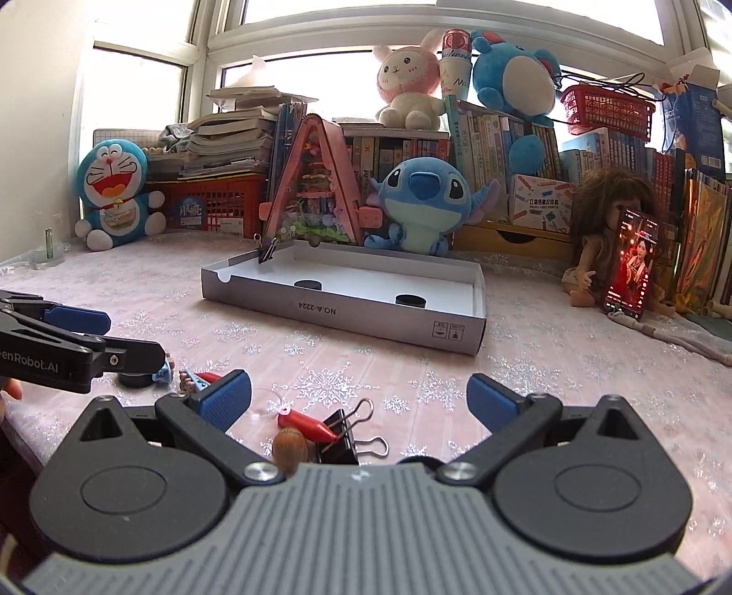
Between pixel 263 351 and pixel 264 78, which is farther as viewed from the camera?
pixel 264 78

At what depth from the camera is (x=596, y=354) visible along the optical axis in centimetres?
29.0

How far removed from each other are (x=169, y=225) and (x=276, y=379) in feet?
2.218

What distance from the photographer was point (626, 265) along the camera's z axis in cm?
39.7

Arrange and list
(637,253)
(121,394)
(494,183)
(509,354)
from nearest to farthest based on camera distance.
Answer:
1. (121,394)
2. (509,354)
3. (637,253)
4. (494,183)

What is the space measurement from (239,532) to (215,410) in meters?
0.064

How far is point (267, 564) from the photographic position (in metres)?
0.034

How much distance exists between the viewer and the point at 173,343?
267 mm

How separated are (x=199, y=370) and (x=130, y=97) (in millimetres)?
866

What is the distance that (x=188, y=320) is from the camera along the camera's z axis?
313mm

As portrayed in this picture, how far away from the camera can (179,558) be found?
0.105 feet

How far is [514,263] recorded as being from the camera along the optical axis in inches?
22.33

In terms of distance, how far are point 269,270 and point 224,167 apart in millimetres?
308

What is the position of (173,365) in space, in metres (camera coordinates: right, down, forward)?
(-0.144, 0.056, 0.228)

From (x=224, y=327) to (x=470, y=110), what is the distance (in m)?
0.604

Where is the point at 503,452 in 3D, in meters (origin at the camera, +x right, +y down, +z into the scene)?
(0.030, 0.034, 0.061)

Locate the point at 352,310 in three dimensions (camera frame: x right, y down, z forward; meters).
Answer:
(-0.009, 0.017, 0.308)

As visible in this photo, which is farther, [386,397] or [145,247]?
[145,247]

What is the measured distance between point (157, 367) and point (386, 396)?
0.501 ft

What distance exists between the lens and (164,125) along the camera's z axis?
792 mm

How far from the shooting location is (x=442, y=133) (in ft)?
1.914

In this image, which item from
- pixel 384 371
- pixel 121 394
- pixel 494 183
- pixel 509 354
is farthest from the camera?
pixel 494 183

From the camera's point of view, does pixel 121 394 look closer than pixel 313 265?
Yes
